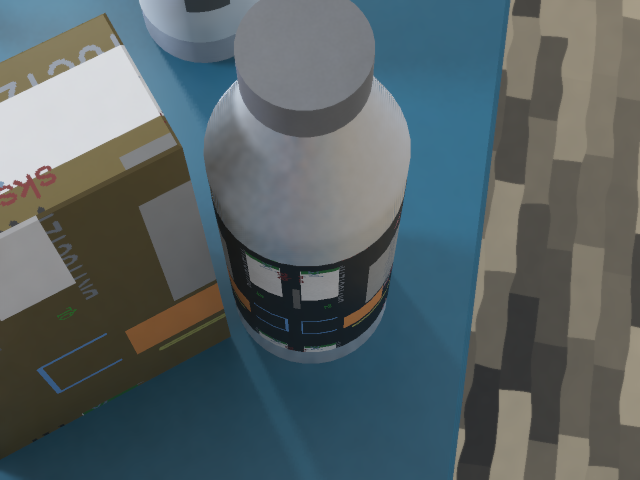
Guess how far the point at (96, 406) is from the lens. Approx. 39.7 centimetres.
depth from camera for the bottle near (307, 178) Approx. 28.0 centimetres.
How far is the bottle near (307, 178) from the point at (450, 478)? Approx. 15.2 centimetres.
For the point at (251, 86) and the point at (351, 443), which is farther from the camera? The point at (351, 443).
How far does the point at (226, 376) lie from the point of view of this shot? Approx. 40.4 centimetres.
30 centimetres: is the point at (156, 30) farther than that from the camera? Yes.
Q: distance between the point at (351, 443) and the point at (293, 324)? Approx. 5.6 centimetres.
